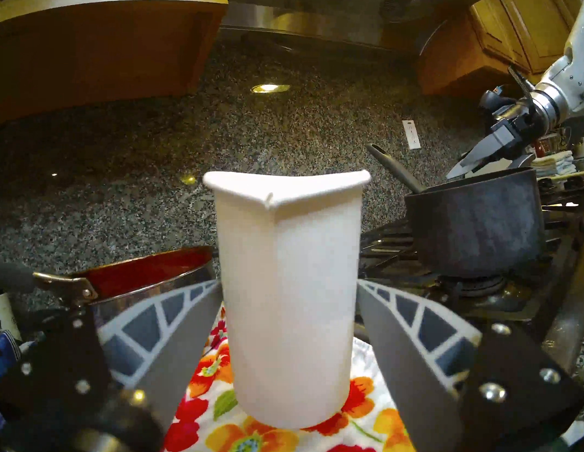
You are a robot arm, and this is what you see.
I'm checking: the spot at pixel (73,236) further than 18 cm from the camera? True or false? true
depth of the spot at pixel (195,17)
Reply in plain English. About 34.1 cm.
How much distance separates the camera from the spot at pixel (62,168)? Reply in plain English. Maybe 44.3 cm.
